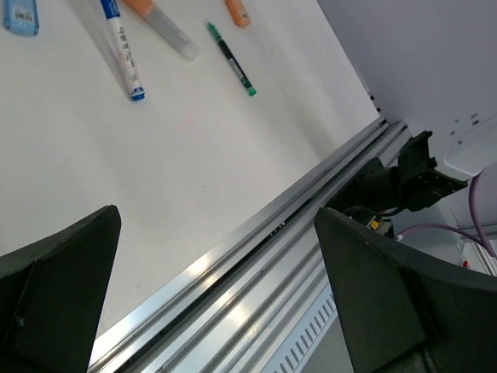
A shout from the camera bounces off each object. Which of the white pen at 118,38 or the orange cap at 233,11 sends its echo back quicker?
the white pen
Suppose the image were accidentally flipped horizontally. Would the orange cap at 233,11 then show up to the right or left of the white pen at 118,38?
left
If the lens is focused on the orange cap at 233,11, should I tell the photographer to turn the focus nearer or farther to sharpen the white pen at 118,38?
nearer
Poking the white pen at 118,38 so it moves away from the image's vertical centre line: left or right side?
right
